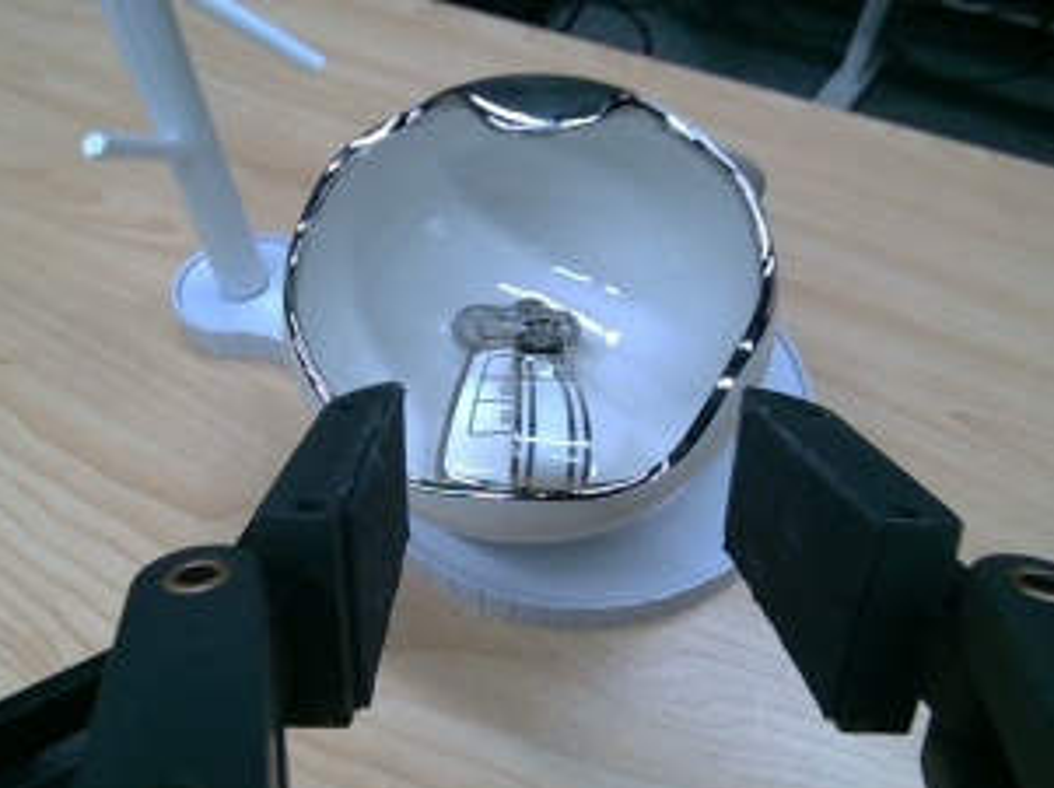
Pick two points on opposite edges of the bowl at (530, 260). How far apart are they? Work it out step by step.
True size ~ 12.6 cm
Edge pixels: (382, 128), (697, 471)
Apparent size = sqrt((697 - 382)**2 + (471 - 128)**2) = 466 px
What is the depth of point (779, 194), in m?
0.358
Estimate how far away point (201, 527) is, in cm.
26.3
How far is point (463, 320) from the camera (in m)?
0.265
